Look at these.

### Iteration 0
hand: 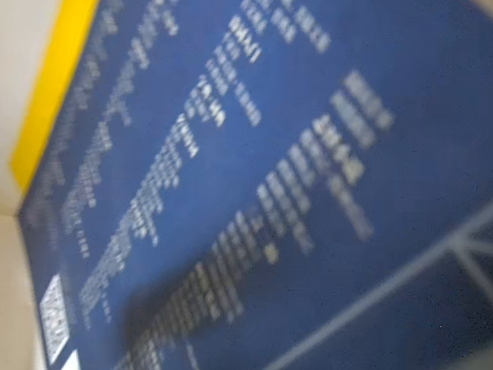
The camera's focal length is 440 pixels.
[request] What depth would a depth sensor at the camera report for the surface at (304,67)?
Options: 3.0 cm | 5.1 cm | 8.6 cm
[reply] 8.6 cm
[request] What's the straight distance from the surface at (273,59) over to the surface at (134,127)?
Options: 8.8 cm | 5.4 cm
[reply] 5.4 cm

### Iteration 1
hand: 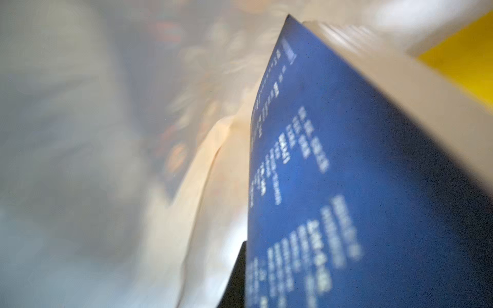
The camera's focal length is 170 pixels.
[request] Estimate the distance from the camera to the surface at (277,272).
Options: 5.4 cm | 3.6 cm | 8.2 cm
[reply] 5.4 cm
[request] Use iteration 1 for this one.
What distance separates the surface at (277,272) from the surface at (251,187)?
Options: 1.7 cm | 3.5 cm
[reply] 3.5 cm

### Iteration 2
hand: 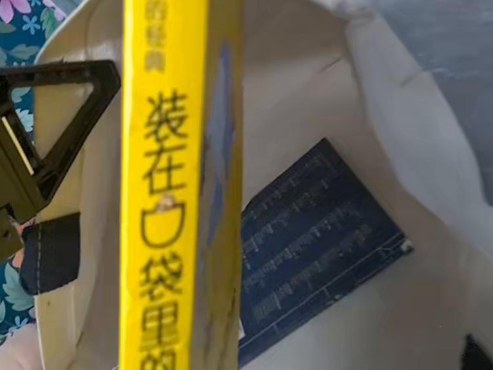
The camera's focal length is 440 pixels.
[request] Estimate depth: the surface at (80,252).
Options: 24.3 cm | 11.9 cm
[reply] 24.3 cm
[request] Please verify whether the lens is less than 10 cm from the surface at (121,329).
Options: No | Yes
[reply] Yes
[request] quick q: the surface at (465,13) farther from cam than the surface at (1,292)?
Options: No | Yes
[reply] No
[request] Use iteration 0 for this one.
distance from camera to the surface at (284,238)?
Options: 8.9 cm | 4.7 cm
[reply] 8.9 cm
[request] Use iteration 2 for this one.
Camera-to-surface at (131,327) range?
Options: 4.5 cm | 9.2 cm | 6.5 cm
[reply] 6.5 cm
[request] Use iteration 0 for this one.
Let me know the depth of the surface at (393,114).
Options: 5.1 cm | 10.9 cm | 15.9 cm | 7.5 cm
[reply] 7.5 cm
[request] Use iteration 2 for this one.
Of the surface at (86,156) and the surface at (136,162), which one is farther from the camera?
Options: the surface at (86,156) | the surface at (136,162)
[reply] the surface at (86,156)
